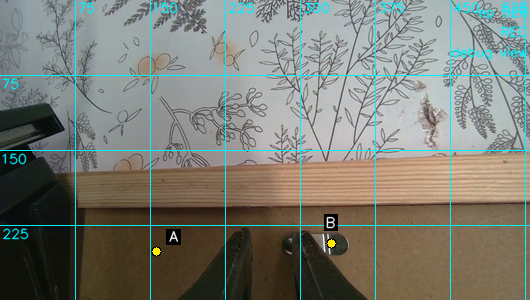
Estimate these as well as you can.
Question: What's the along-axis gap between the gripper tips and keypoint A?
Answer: 13 millimetres

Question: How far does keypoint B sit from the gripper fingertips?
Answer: 22 millimetres

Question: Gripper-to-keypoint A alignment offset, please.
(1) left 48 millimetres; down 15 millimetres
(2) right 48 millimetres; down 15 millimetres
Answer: 1

